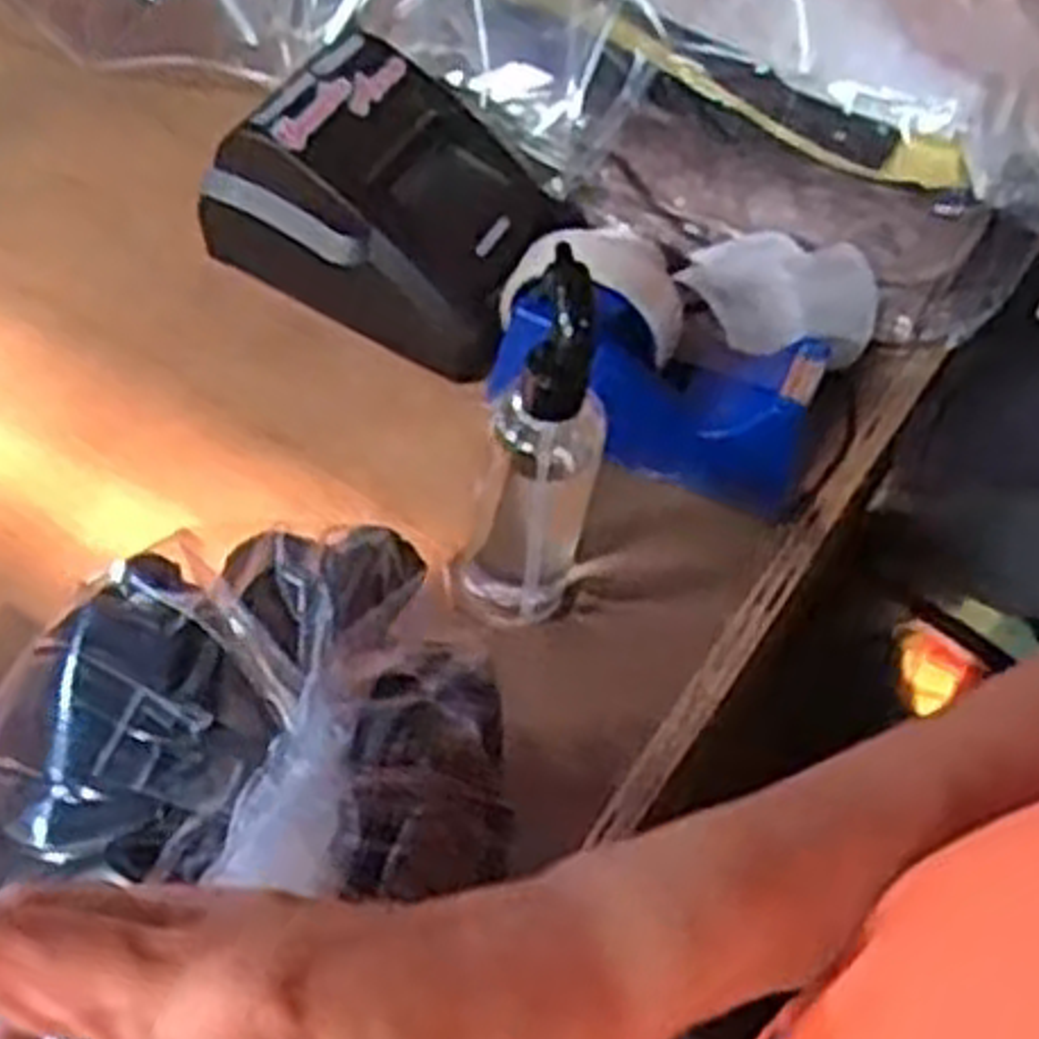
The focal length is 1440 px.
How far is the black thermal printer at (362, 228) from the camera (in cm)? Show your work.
Endpoints: (203, 177), (500, 336)
Real span ≈ 18.1 cm
Apparent span = √((500 - 203)² + (336 - 177)²) = 337 px
Depth = focal length · real span / apparent span = 1440 · 18.1 / 337 = 77.3 cm
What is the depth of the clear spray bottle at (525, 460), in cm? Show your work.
Endpoints: (587, 270), (500, 622)
Real span ≈ 15.5 cm
Apparent span = √((587 - 500)² + (622 - 270)²) = 363 px
Depth = focal length · real span / apparent span = 1440 · 15.5 / 363 = 61.5 cm
